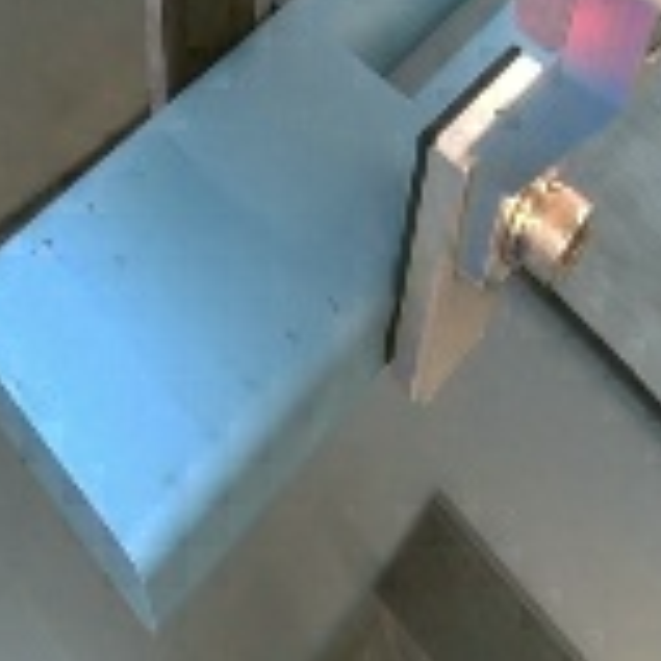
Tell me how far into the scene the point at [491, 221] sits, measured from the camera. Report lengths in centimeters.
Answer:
~11.9cm
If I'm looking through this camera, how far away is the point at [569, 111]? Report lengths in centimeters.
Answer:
~11.1cm
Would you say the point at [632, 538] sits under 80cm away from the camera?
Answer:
yes
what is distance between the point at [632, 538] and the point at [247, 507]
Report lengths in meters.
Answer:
~0.276m
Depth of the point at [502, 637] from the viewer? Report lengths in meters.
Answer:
~0.304m
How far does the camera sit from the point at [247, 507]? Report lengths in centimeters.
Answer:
~13.2cm
